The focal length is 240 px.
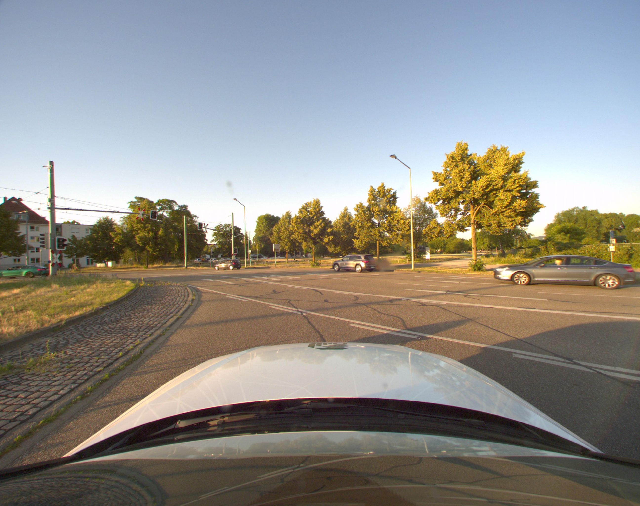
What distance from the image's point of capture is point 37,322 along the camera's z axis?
16.4 feet

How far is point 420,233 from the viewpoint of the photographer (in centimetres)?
2979

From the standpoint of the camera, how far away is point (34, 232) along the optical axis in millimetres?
61614

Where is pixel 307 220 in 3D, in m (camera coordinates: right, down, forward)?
(-2.33, -4.17, 32.34)

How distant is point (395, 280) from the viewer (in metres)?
14.3

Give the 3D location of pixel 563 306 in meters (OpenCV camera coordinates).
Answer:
(6.80, 1.54, 6.83)

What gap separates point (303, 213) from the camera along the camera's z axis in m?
32.7

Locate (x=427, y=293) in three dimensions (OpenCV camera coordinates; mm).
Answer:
(4053, 1611, 9418)

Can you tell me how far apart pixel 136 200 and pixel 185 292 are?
4644 centimetres

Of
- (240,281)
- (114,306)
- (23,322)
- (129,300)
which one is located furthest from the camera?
(240,281)

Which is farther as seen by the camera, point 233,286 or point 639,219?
point 639,219

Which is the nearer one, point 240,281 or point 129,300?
point 129,300

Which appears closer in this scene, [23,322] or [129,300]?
[23,322]

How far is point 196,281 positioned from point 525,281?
18.7m

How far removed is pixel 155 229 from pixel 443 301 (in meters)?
44.9

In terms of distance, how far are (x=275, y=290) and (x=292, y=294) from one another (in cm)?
153

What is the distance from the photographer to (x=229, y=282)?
14906 millimetres

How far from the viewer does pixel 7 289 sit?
11.2 meters

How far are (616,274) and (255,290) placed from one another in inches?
601

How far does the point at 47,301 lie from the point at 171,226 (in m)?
41.8

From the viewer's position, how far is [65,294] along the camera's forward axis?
9098 millimetres

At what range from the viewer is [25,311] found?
19.9 feet

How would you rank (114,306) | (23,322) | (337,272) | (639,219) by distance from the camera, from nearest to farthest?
(23,322), (114,306), (337,272), (639,219)
